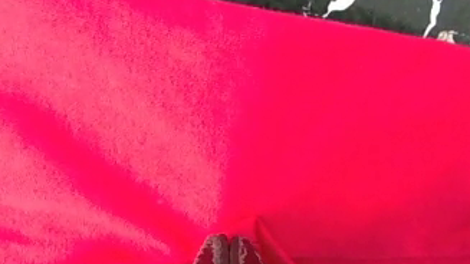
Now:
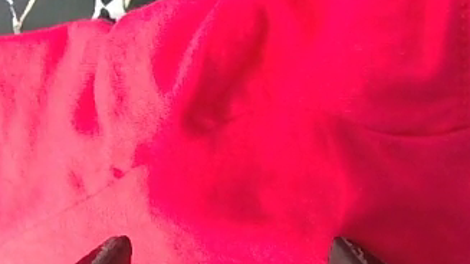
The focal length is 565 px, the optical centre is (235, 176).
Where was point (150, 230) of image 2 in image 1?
out of view
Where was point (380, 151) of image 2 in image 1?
out of view
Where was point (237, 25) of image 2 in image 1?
out of view
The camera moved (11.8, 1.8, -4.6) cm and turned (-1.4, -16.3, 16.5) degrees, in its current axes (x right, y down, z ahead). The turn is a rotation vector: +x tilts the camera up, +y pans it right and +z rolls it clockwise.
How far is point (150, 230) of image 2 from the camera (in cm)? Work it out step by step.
In image 1: out of view, so can't triangulate
Depth by eye ≈ 17.9 cm
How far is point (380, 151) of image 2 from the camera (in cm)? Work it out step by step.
In image 1: out of view, so can't triangulate
Depth by eye ≈ 13.9 cm
